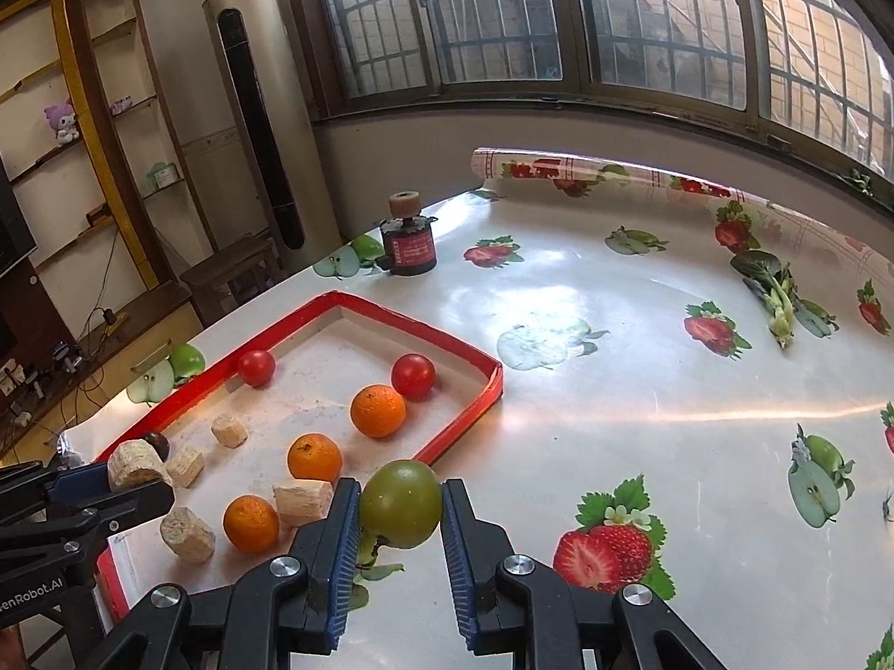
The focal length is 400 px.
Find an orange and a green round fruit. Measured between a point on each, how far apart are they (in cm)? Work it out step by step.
Orange: at (378, 407), depth ~ 25.9 cm
Green round fruit: at (399, 504), depth ~ 11.3 cm
Gap in the image plane ~ 2.5 cm
Depth gap = 25.9 - 11.3 = 14.6 cm
Total distance = sqrt(gap in the image plane**2 + depth gap**2) = sqrt(2.5**2 + 14.6**2) = 14.8 cm
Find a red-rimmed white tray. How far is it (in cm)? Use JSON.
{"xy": [341, 343], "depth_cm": 36.7}
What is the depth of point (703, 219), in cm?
40.9
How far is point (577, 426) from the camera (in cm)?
25.3
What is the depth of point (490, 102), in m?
1.180
